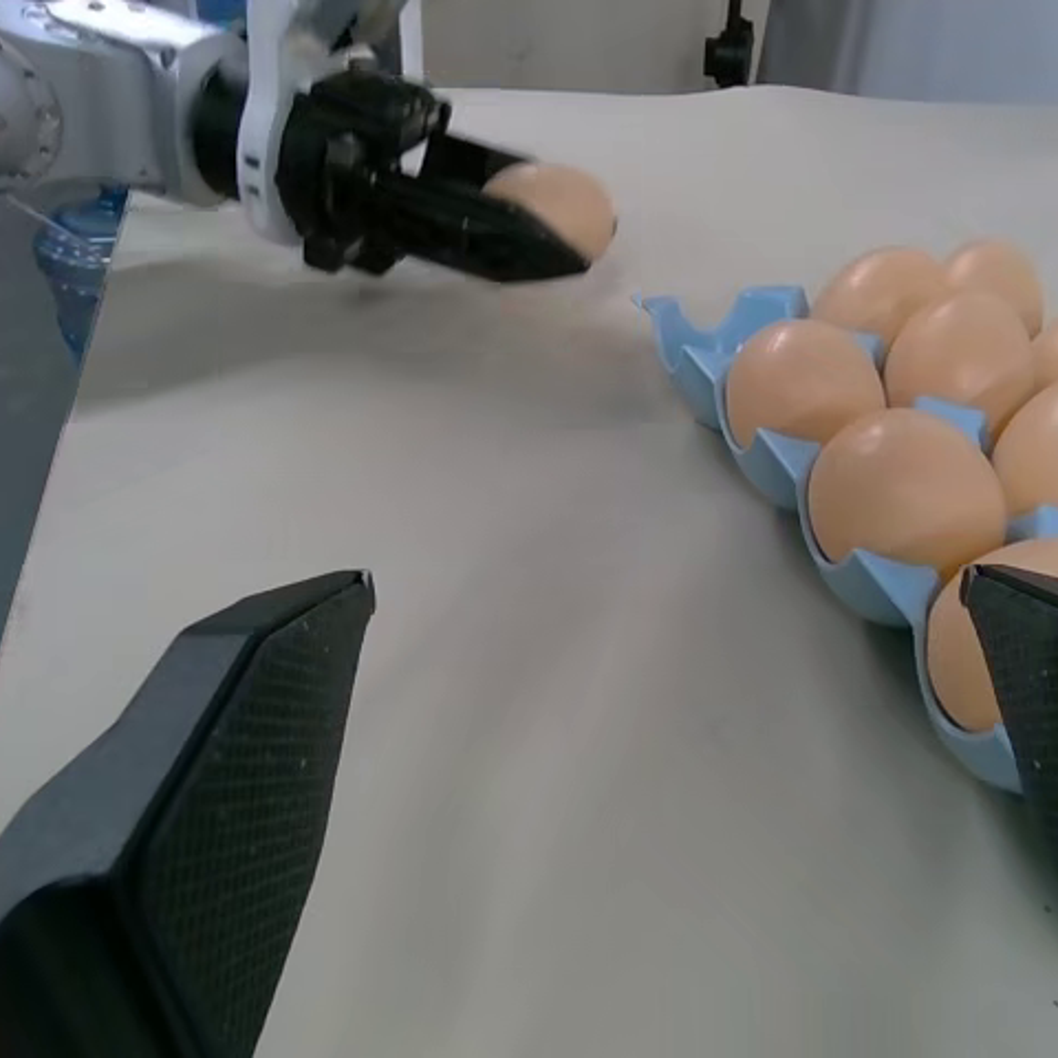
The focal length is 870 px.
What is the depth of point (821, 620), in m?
0.216
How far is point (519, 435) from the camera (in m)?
0.267
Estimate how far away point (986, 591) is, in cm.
10.1
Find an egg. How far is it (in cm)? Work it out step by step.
Pixel: (902, 490)
Opposite edges: (810, 479), (1001, 498)
Apparent span = √((1001 - 810)² + (498 - 479)²) = 192 px
Physical span ≈ 4.2 cm
Depth = focal length · physical span / apparent span = 870 · 4.2 / 192 = 19.0 cm
